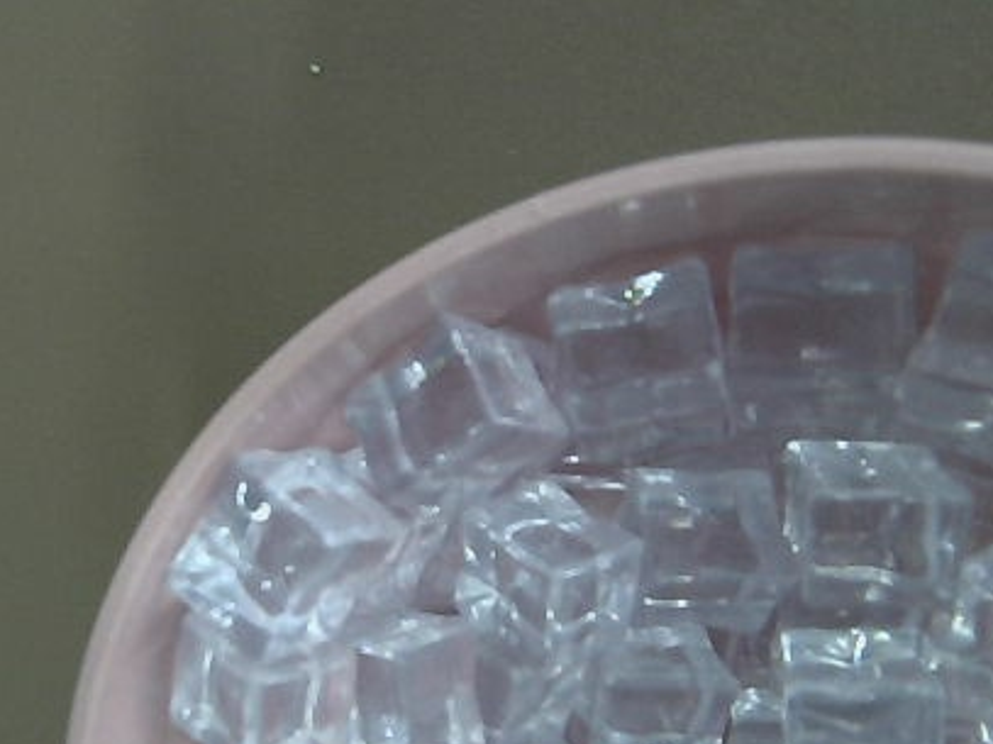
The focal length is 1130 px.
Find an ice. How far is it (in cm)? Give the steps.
Pixel: (642, 379)
Edge pixels: (557, 379), (720, 349)
Size in the image = sqrt((720 - 557)^2 + (379 - 349)^2) = 166 px
Real size ≈ 2.4 cm
Distance = focal length * real size / size in the image = 1130 * 2.4 / 166 = 16.3 cm
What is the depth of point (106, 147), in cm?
24.9
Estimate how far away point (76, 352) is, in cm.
25.9
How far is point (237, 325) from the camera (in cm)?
24.9
